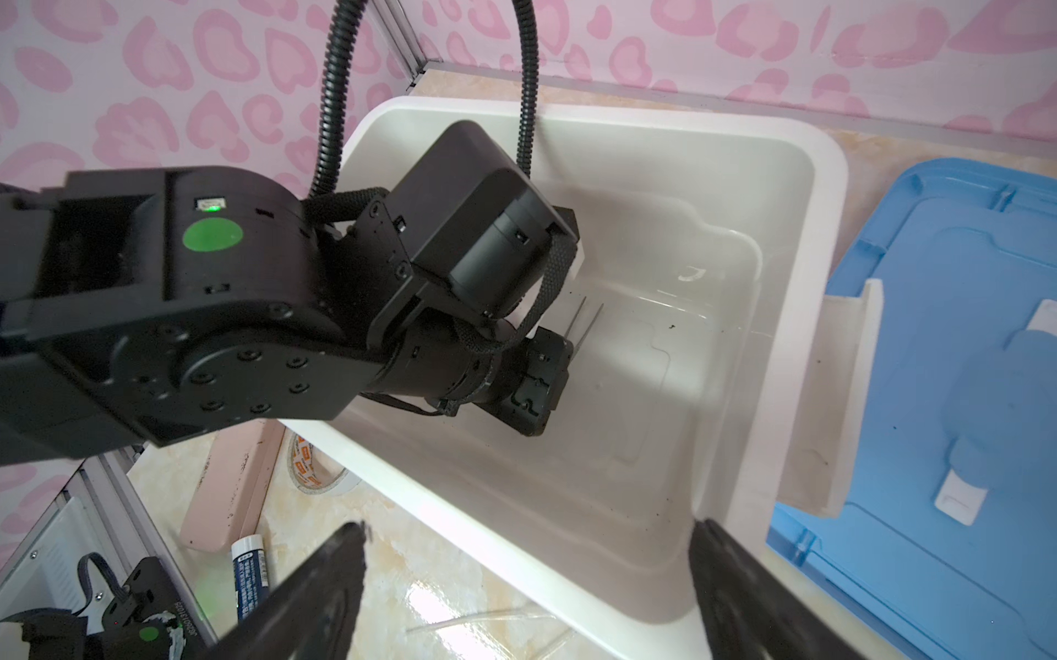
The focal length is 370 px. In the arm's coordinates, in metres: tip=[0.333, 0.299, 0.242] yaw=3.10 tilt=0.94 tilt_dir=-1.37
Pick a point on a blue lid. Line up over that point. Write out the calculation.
Blue lid: at (952, 587)
Going straight down, the gripper lands at: (611, 523)
Error right in the picture ≈ 0.201 m
Error up in the picture ≈ -0.033 m
Picture right, in the arm's axes = (cos(yaw), sin(yaw)) = (cos(3.10), sin(3.10)) = (-0.999, 0.042)
Picture up, in the arm's axes = (-sin(yaw), cos(yaw)) = (-0.042, -0.999)
Move = error right × picture right + error up × picture up = 0.201 × (-0.999, 0.042) + (-0.033) × (-0.042, -0.999) = (-0.199, 0.041) m
Goal = tip + move = (0.333, 0.299) + (-0.199, 0.041) = (0.134, 0.340) m
Length of the move = √((-0.199)² + 0.041²) = 0.203 m
Lined up already (within 0.02 m)? 0.203 ≥ 0.02, so no
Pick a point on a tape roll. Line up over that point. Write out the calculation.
Tape roll: at (314, 482)
Going straight down, the gripper lands at: (611, 523)
Error right in the picture ≈ -0.296 m
Error up in the picture ≈ 0.035 m
Picture right, in the arm's axes = (cos(yaw), sin(yaw)) = (cos(3.10), sin(3.10)) = (-0.999, 0.042)
Picture up, in the arm's axes = (-sin(yaw), cos(yaw)) = (-0.042, -0.999)
Move = error right × picture right + error up × picture up = -0.296 × (-0.999, 0.042) + 0.035 × (-0.042, -0.999) = (0.294, -0.047) m
Goal = tip + move = (0.333, 0.299) + (0.294, -0.047) = (0.627, 0.252) m
Length of the move = √(0.294² + (-0.047)²) = 0.298 m
Lined up already (within 0.02 m)? 0.298 ≥ 0.02, so no
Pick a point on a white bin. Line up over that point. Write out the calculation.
White bin: at (706, 200)
Going straight down, the gripper lands at: (611, 523)
Error right in the picture ≈ 0.089 m
Error up in the picture ≈ 0.174 m
Picture right, in the arm's axes = (cos(yaw), sin(yaw)) = (cos(3.10), sin(3.10)) = (-0.999, 0.042)
Picture up, in the arm's axes = (-sin(yaw), cos(yaw)) = (-0.042, -0.999)
Move = error right × picture right + error up × picture up = 0.089 × (-0.999, 0.042) + 0.174 × (-0.042, -0.999) = (-0.096, -0.170) m
Goal = tip + move = (0.333, 0.299) + (-0.096, -0.170) = (0.237, 0.129) m
Length of the move = √((-0.096)² + (-0.170)²) = 0.195 m
Lined up already (within 0.02 m)? 0.195 ≥ 0.02, so no
